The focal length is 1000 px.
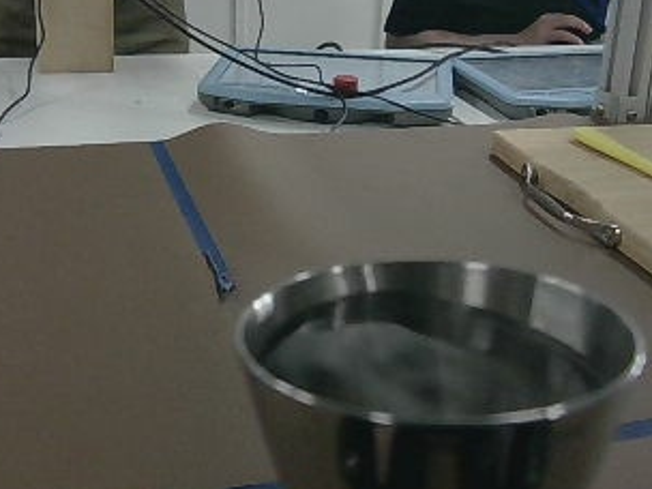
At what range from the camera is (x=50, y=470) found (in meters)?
0.376

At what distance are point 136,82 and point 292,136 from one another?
0.564 meters

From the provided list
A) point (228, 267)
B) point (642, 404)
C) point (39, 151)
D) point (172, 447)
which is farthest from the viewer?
point (39, 151)

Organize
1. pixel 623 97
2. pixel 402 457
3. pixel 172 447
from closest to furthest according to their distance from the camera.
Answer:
pixel 402 457 → pixel 172 447 → pixel 623 97

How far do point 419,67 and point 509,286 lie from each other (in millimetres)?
1087

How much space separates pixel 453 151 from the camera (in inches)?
28.92

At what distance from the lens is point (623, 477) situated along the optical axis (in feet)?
1.269

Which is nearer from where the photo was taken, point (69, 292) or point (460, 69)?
point (69, 292)

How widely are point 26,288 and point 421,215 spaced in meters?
0.240

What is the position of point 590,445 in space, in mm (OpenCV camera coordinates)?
(47, 35, 181)

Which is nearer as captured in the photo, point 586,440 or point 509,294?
point 586,440

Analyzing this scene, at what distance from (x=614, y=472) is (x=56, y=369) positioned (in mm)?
234

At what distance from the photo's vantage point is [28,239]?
0.560 m

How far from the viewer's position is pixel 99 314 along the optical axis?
0.487 metres

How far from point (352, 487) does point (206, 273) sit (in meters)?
0.359

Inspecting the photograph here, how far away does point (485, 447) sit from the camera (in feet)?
0.558

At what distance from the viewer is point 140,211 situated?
60.3 cm

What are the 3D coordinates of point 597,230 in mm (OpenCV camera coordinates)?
(159, -8, 585)

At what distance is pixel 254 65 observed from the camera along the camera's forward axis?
123.9cm

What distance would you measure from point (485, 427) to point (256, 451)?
0.771 feet

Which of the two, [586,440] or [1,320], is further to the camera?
[1,320]

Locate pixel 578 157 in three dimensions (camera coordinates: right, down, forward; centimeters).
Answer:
(17.2, -5.9, 67.3)

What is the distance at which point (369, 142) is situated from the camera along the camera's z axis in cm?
74.1
